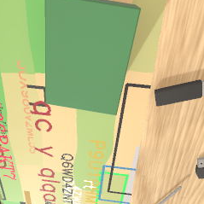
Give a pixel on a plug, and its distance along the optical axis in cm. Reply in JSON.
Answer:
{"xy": [184, 92], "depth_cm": 19.4}

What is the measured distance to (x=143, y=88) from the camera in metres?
0.202

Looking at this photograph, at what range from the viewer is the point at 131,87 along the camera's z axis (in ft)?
0.665

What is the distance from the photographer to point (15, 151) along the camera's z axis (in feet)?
0.804

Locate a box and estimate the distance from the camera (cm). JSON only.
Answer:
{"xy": [87, 50], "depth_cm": 13.9}

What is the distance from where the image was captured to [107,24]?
0.132m

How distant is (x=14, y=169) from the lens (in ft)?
0.849

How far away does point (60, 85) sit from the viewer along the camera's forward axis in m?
0.150
